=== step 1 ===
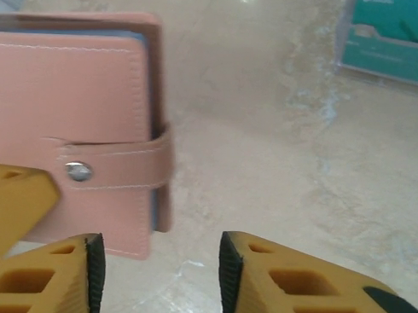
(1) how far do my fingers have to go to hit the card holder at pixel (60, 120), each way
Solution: left: 37 mm, up: 20 mm, forward: 40 mm
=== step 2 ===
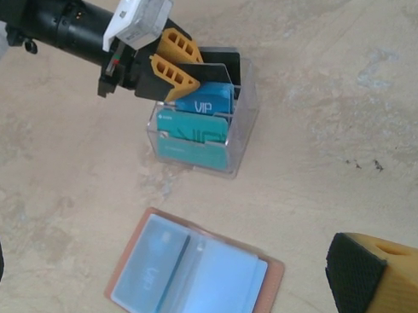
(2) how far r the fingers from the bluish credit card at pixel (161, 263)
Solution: 269 mm
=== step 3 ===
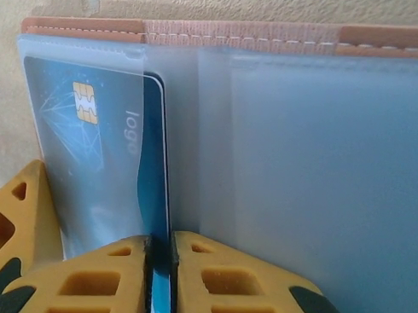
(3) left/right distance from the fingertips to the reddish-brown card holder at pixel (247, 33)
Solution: right: 18 mm
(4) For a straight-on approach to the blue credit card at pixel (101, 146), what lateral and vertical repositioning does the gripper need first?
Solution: left: 17 mm, up: 25 mm
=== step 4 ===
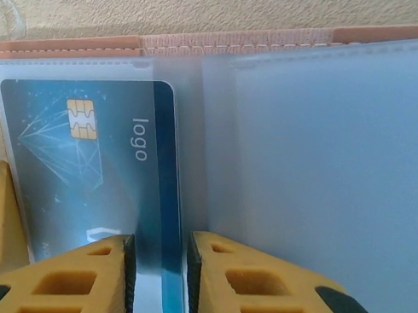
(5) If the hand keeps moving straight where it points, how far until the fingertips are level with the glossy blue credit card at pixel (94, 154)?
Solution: 11 mm
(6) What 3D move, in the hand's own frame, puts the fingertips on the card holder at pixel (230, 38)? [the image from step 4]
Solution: right: 16 mm, up: 55 mm, forward: 12 mm
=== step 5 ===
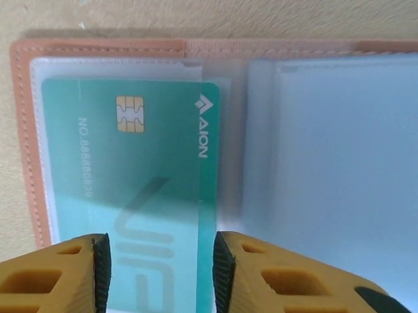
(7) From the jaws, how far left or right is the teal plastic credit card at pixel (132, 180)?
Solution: left: 10 mm
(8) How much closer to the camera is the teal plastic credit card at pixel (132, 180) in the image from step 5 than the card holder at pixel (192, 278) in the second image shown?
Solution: 216 mm
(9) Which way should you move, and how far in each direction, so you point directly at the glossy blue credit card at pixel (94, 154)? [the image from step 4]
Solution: left: 19 mm, up: 24 mm
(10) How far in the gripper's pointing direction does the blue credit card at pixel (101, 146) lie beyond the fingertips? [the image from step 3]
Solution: 14 mm
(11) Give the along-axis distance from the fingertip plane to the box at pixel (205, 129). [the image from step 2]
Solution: 249 mm
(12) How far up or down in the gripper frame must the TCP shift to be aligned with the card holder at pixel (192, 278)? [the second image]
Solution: down: 203 mm
